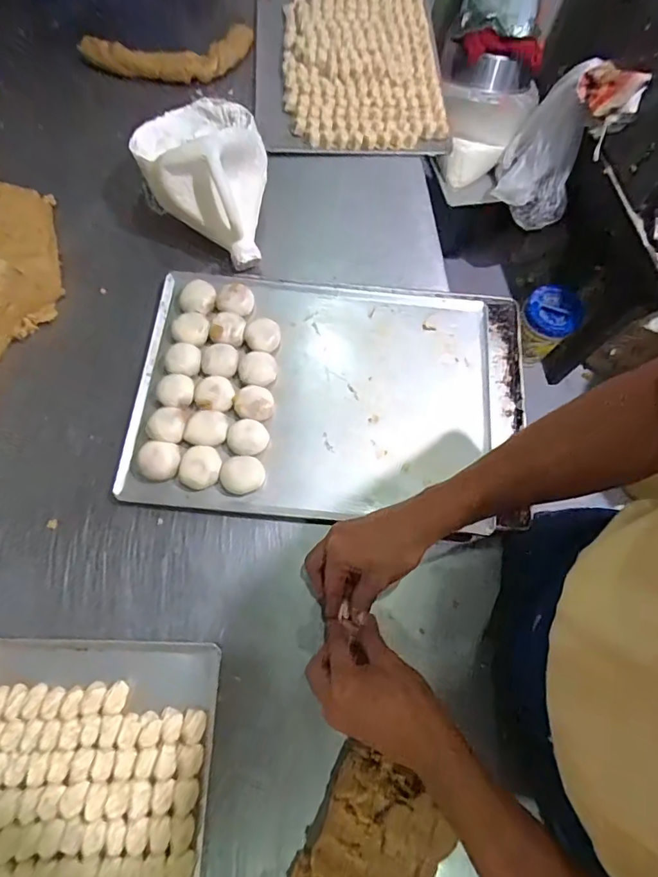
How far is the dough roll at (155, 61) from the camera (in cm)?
83.9
